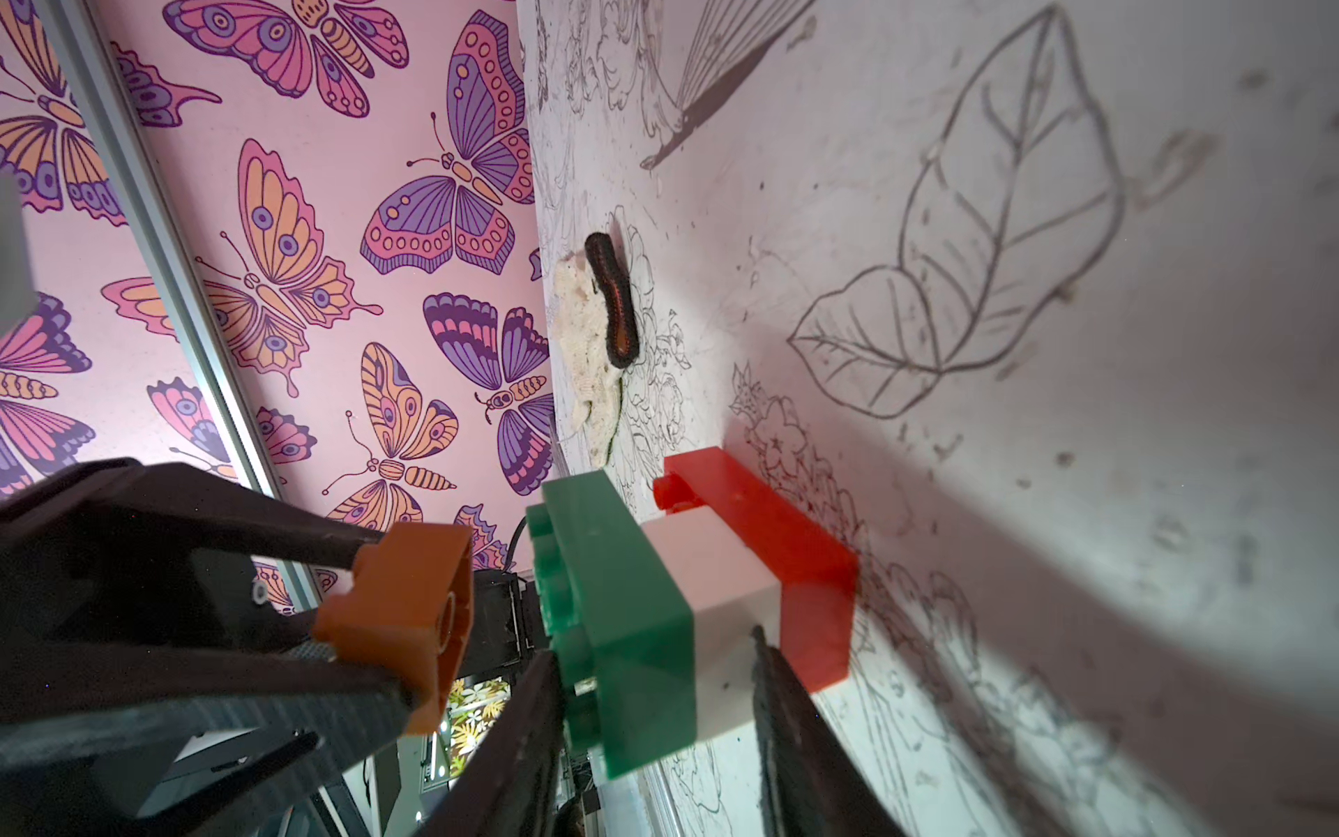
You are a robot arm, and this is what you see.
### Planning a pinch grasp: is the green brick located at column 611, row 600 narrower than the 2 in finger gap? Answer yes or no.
yes

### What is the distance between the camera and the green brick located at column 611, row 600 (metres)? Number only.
0.09

